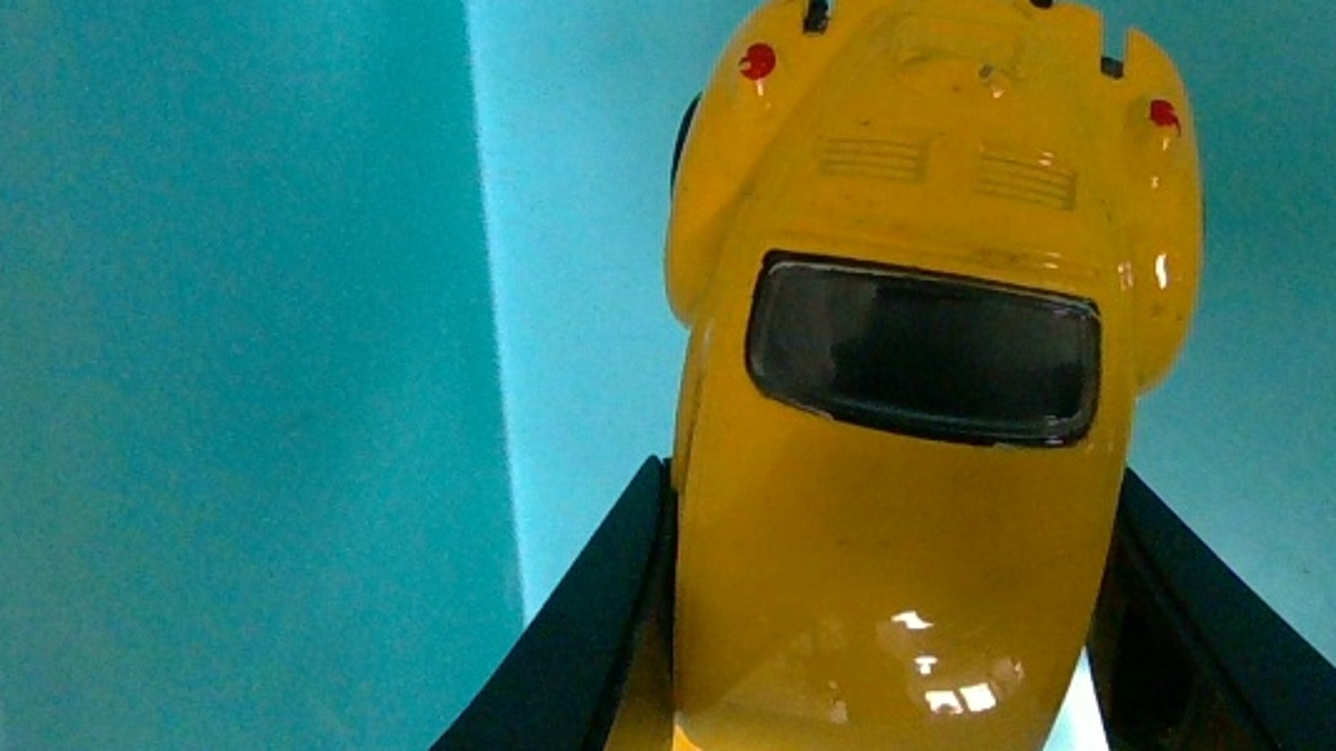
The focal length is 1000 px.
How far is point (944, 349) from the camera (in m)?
0.07
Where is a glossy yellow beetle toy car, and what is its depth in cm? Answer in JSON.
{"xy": [934, 241], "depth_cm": 7.5}
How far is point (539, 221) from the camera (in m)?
0.20
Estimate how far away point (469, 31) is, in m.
0.20
